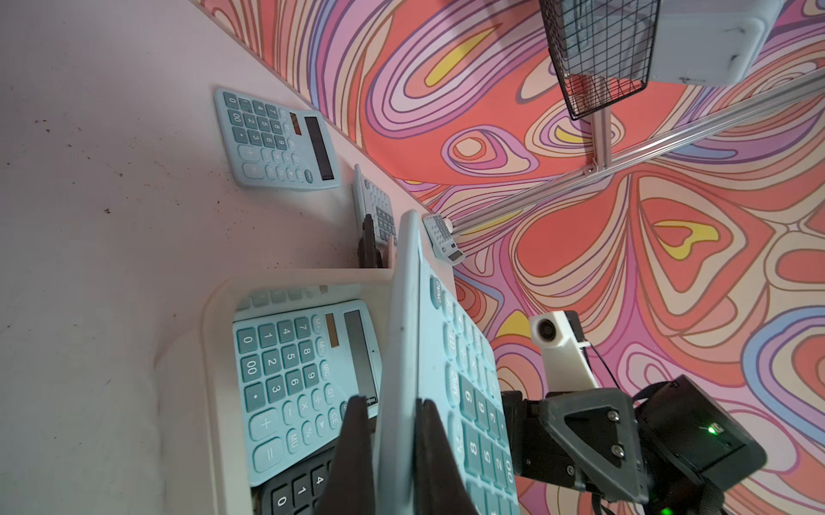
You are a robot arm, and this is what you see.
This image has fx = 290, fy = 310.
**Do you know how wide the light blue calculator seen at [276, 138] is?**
15 cm

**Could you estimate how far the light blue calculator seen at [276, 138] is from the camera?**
39 cm

